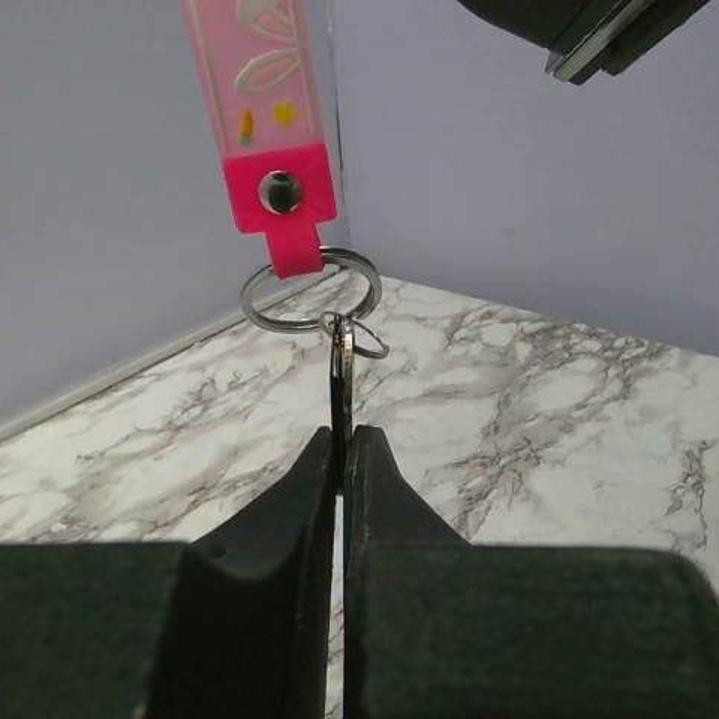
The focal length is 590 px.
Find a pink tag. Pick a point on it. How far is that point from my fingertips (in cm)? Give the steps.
Where the fingertips would meet: pixel (346, 440), depth ≈ 14.9 cm
Pink tag: pixel (252, 44), depth ≈ 9.3 cm
Forward = object depth - fingertip depth = 9.3 - 14.9 = -5.6 cm
Right of the fingertips ≈ -1.3 cm
Down from the fingertips ≈ -7.0 cm
Straight-line distance = √(forward² + right² + down²) = √((-5.6)² + (-1.3)² + (-7.0)²) = 9.1 cm
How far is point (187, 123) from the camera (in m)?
0.627
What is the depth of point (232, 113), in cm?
9.8
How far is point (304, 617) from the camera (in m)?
0.061
